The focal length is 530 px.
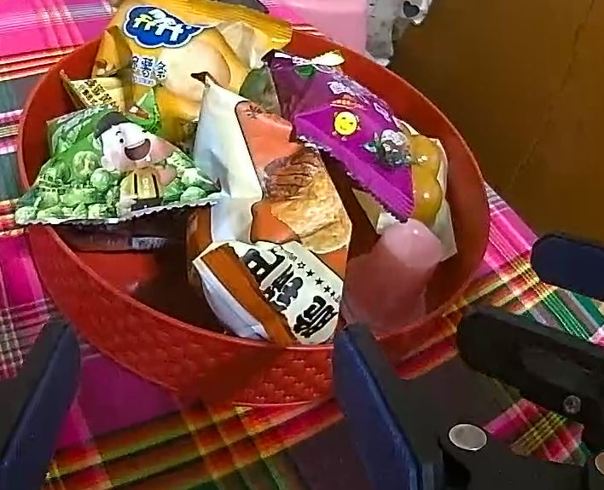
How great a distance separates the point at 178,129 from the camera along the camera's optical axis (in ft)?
0.675

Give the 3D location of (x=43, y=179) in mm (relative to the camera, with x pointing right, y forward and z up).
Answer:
(-88, 163, 22)

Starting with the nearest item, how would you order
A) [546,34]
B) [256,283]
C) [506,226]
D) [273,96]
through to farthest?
[256,283]
[273,96]
[506,226]
[546,34]

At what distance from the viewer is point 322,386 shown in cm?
18.5

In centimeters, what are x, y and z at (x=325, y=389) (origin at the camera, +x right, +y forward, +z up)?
(1.0, 18.9, -5.3)

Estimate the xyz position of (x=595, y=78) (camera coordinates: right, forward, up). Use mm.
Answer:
(532, 790, 272)

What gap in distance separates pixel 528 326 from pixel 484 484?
0.060 metres

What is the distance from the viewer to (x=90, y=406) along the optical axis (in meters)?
0.179

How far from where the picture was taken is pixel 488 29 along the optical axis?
93.0 centimetres

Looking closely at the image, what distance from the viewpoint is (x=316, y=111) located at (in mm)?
177

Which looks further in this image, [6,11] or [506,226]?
[6,11]

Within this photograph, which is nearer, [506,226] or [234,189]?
[234,189]

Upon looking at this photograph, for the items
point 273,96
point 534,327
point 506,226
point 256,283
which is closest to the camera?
point 534,327

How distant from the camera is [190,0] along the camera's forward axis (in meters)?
0.236

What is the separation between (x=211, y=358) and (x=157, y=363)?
2.4 cm

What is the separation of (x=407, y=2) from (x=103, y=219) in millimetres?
952

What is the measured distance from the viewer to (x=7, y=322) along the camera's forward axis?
0.188 m

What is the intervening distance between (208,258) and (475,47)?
0.995 metres

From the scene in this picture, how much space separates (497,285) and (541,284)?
0.035 m

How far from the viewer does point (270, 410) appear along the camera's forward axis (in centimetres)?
20.0

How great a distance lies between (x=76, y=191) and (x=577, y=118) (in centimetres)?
92.2

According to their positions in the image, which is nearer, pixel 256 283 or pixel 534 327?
pixel 534 327

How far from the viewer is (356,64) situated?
29.9 centimetres
